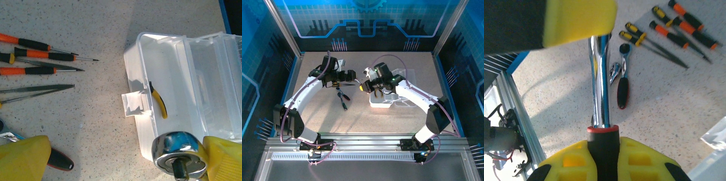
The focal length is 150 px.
The surface at (698, 79) lies at roughly 25 cm from the camera.
Seen from the camera, the chrome ratchet seen at (600, 75) lies at a depth of 8 cm.
Comparing the surface at (506, 43) with the surface at (576, 87), the nearer to the camera is the surface at (506, 43).
Going straight from the chrome ratchet seen at (600, 75) to the surface at (576, 87) covers 31 cm.
The surface at (711, 91) sits 24 cm from the camera.
Looking at the surface at (496, 104) and the surface at (715, 160), the one further back is the surface at (496, 104).
